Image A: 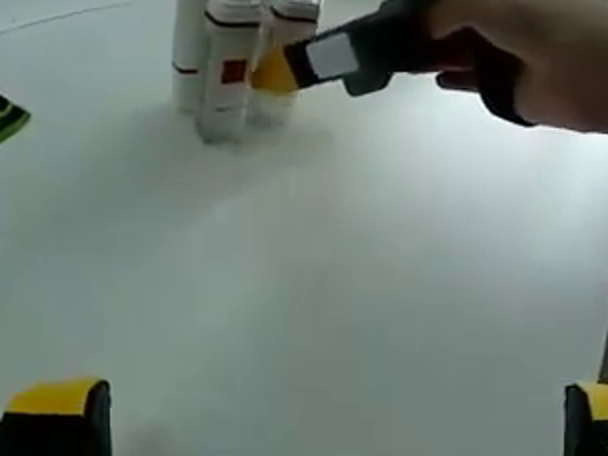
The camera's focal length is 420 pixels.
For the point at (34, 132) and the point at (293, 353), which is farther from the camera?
the point at (34, 132)

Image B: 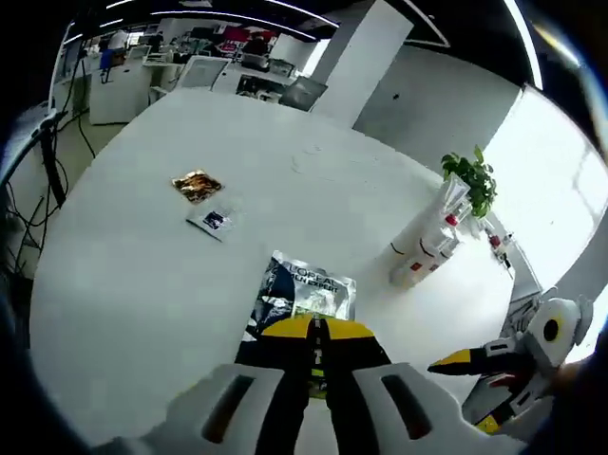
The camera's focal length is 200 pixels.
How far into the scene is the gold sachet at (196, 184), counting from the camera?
27 centimeters

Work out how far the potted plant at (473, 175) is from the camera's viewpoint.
70 centimeters

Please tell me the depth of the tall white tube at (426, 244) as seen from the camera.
24 centimeters

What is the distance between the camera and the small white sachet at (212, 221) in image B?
24 centimeters

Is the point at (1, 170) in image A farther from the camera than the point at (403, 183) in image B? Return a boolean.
false

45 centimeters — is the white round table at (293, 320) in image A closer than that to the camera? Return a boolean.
true

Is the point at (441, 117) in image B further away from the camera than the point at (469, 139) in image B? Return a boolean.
true

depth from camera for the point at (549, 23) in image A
12 centimeters

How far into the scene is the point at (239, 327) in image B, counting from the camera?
17 centimeters

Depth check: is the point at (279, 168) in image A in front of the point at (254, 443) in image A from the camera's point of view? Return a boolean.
false

